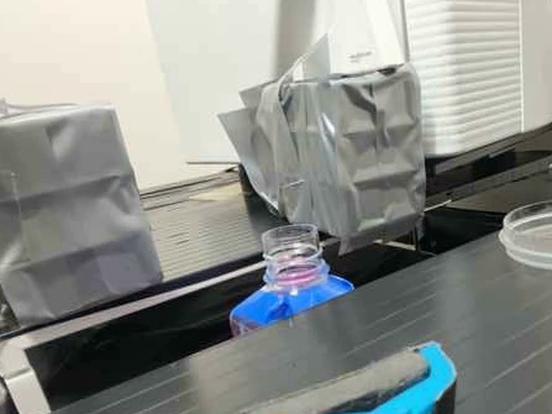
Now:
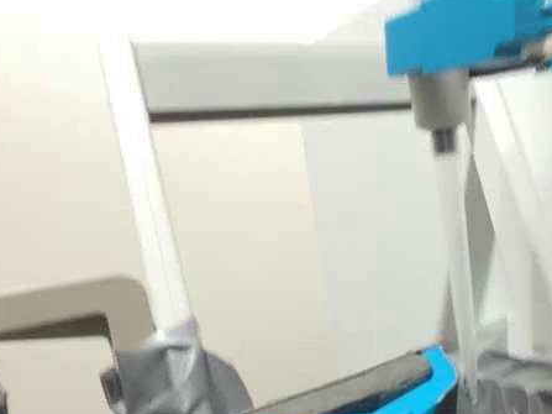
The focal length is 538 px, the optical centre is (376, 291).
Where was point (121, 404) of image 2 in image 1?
out of view
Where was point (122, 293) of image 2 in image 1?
out of view
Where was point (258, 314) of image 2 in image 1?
[96, 101]
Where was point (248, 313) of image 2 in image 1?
[83, 99]
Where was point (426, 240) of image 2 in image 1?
out of view
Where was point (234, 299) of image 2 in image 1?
[63, 81]
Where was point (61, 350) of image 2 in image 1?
out of view
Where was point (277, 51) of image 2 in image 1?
out of view
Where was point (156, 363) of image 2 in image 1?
out of view
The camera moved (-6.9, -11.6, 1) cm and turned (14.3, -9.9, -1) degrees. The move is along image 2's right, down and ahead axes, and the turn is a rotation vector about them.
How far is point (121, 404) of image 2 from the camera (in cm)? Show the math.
Same point in image 1: out of view, so can't triangulate
Estimated depth ~ 30.5 cm
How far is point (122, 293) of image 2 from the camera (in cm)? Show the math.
Same point in image 1: out of view, so can't triangulate
Estimated depth ~ 29.9 cm
